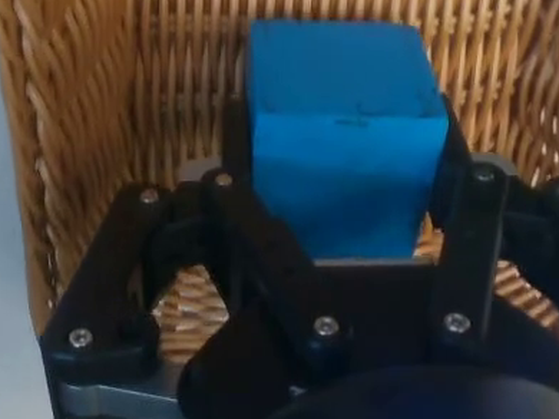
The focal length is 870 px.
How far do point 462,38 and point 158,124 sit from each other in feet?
0.33

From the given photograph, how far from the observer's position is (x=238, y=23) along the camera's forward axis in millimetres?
272

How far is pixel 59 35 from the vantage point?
230 mm

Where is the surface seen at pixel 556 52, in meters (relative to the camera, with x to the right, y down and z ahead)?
(0.084, -0.047, 0.275)

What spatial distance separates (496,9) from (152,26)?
4.14 inches

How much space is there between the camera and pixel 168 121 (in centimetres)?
29.0

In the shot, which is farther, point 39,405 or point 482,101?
point 39,405

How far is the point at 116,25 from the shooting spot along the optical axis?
263 mm

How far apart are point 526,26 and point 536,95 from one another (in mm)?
22

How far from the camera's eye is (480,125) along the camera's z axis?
0.30 meters

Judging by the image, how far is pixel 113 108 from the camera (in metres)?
0.28

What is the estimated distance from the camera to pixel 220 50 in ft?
0.91

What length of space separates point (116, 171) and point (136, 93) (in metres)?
0.03

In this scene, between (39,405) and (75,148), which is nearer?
(75,148)

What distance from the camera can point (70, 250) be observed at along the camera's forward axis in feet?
0.87

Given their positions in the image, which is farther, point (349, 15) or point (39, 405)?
point (39, 405)

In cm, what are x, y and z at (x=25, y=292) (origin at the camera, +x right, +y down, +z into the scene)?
(-10.6, 3.4, 35.7)
